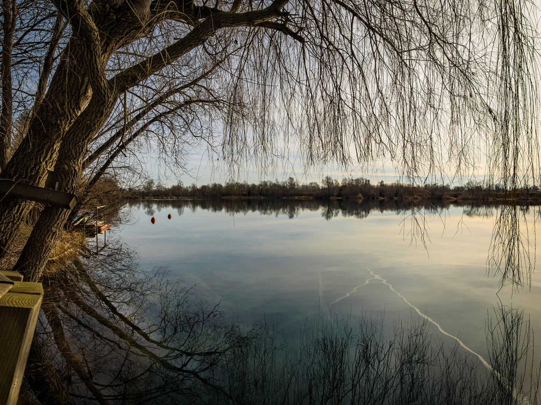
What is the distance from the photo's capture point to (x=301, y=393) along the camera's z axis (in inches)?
114

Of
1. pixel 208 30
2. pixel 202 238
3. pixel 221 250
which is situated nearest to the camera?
pixel 208 30

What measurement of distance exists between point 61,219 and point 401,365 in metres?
3.44

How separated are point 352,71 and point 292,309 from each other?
3.89m

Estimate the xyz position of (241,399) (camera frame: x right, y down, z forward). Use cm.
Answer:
(-24, 162, 278)

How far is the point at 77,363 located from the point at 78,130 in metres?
2.17

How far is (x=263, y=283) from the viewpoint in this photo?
6656 mm

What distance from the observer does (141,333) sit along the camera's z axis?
4039mm

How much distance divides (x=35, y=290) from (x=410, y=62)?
210cm

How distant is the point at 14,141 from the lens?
16.7 ft

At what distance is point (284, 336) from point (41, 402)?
244 centimetres

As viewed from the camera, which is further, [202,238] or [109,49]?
[202,238]

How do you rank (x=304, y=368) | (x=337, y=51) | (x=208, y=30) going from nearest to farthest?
(x=337, y=51), (x=208, y=30), (x=304, y=368)

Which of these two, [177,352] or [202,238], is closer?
[177,352]

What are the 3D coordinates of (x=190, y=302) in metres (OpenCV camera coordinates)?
(-1.26, 1.58, 5.39)

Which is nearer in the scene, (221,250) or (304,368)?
(304,368)

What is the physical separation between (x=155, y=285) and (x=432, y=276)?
5.62m

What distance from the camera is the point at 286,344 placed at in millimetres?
3862

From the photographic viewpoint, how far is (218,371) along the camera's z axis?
10.5 ft

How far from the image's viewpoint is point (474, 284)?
6.50 m

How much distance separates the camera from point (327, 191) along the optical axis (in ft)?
8.47

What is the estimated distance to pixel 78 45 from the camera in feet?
7.86

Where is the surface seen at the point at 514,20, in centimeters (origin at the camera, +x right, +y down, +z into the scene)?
(107, -80, 147)
